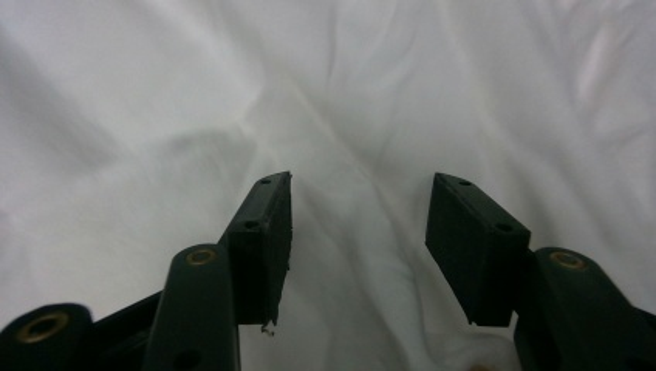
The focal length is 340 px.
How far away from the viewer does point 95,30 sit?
0.565ft

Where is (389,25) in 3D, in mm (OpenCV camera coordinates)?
(31, -80, 168)

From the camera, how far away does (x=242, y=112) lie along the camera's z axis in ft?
0.52

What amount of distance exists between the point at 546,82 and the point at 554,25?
3.9cm

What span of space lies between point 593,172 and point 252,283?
0.14 metres

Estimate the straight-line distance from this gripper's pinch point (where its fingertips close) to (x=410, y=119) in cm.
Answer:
5.8

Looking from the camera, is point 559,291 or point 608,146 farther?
point 608,146

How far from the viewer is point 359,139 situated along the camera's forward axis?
15.0cm

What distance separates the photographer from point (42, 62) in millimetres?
165

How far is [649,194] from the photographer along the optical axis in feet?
0.41

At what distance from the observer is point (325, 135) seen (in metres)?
0.15

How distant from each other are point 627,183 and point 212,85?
0.18 meters

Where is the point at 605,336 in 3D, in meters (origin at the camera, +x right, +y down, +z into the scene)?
(0.042, 0.023, 0.051)

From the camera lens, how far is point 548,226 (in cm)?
13.0

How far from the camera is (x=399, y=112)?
5.90 inches

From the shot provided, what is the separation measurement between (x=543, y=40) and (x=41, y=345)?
0.680ft

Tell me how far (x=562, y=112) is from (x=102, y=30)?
0.733ft

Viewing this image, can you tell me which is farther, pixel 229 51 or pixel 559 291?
pixel 229 51

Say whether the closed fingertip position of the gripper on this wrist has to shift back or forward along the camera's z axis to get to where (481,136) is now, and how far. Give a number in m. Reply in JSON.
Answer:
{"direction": "forward", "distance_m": 0.031}

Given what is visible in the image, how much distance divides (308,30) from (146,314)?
0.15 meters

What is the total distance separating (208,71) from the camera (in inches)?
6.44

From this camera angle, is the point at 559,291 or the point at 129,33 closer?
the point at 559,291

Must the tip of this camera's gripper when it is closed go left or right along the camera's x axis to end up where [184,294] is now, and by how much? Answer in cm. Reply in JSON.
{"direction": "left", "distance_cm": 3.3}

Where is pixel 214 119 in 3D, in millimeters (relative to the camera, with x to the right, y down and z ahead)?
(-53, -31, 158)

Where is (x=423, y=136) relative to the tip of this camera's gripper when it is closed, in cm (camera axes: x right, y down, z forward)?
(3.3, -2.8, 3.4)
